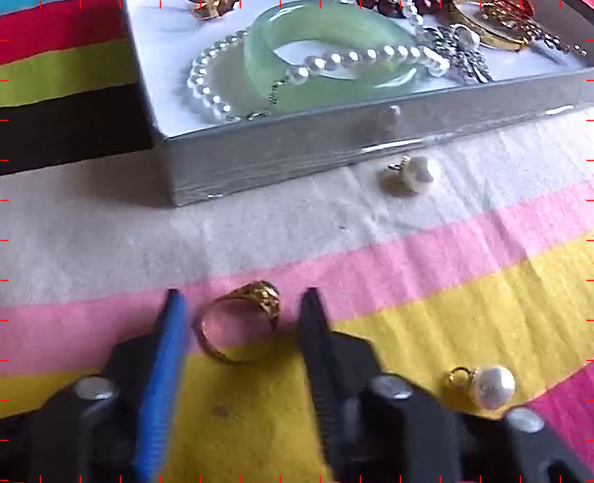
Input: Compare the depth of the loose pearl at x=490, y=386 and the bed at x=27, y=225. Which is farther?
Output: the bed
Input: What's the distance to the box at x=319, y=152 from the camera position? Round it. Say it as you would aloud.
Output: fifteen centimetres
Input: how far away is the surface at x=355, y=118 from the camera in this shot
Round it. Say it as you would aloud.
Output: fifteen centimetres
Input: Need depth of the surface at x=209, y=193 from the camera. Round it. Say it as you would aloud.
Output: fifteen centimetres
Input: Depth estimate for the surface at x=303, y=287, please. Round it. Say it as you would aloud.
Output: fourteen centimetres
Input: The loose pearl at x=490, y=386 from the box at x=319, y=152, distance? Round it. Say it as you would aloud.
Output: nine centimetres
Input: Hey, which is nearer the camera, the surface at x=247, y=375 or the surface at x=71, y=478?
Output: the surface at x=71, y=478
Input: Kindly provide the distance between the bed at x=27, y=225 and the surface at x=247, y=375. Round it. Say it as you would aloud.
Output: nine centimetres
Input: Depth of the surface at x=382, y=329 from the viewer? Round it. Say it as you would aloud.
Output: thirteen centimetres
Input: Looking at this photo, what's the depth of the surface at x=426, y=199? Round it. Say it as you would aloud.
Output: sixteen centimetres
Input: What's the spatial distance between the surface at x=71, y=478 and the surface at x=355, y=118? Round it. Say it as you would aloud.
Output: thirteen centimetres
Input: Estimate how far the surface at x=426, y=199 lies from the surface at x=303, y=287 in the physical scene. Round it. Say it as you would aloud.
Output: six centimetres
